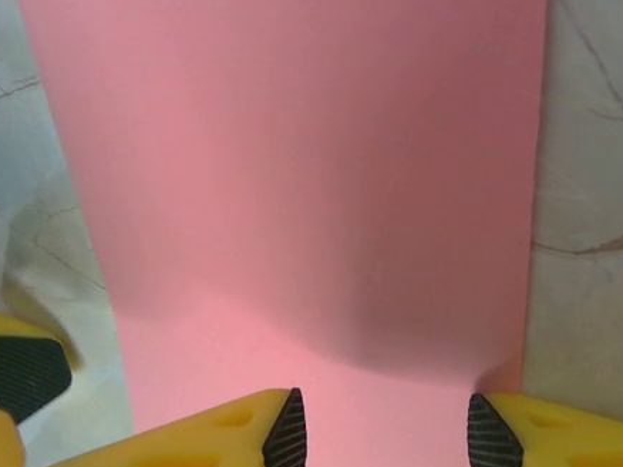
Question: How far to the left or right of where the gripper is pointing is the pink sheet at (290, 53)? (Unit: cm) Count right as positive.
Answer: -1.5

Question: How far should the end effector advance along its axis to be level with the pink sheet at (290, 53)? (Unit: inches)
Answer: 0.6

